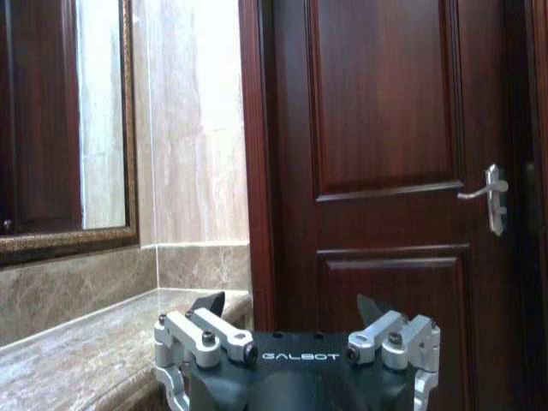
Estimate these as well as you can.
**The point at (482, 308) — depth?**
Depth: 821 mm.

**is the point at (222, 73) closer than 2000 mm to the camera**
yes

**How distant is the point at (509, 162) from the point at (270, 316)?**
Looks like 793 mm.

